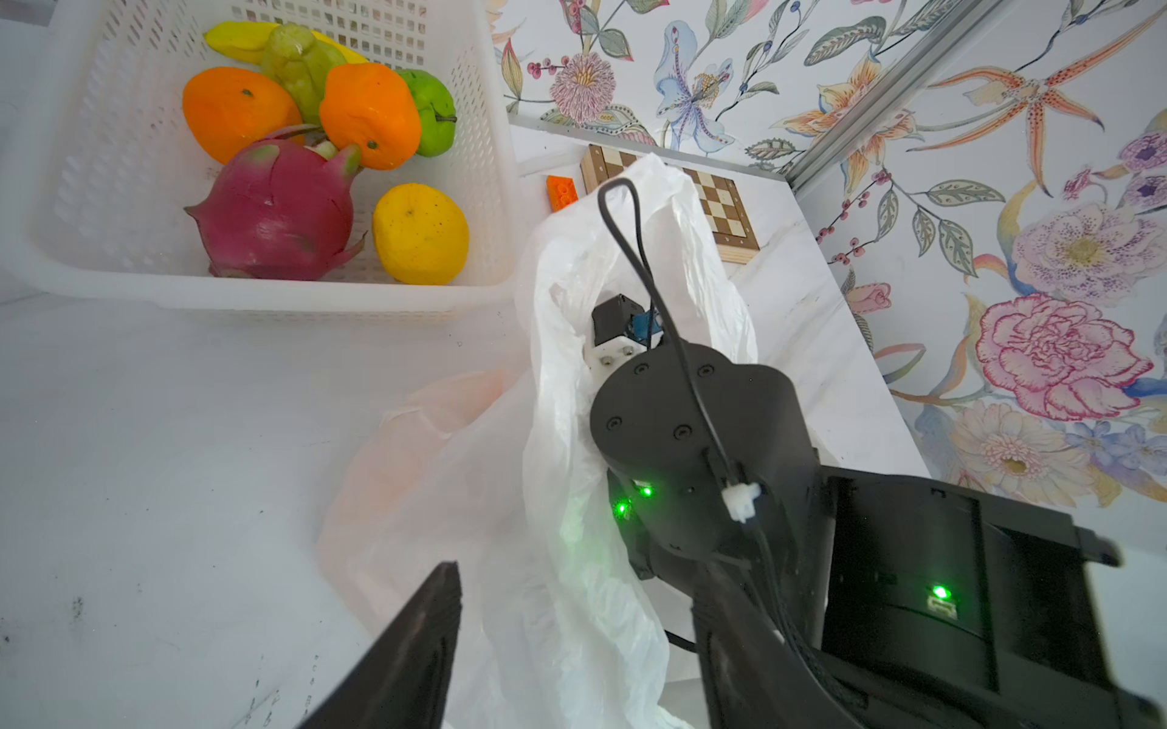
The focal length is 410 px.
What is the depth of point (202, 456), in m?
0.265
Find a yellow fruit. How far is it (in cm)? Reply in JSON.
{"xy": [419, 221], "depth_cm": 31.0}
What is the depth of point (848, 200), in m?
0.719
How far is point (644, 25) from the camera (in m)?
0.505
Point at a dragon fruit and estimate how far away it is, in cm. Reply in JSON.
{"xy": [273, 216], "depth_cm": 26.1}
